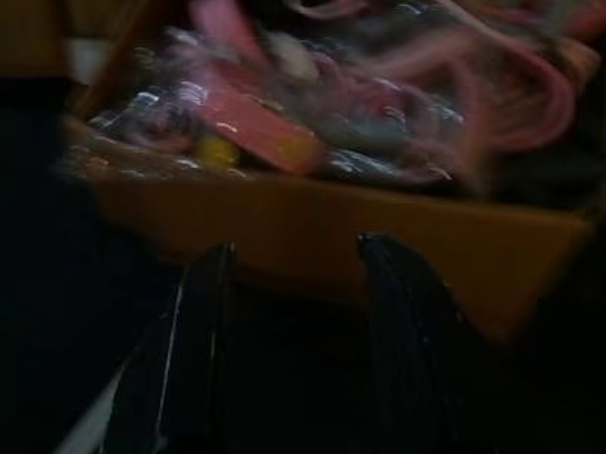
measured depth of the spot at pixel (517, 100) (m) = 0.579
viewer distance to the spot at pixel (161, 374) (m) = 0.072
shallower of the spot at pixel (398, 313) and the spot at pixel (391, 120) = spot at pixel (398, 313)
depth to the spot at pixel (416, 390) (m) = 0.074
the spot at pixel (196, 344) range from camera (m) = 0.076
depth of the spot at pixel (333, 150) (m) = 0.561
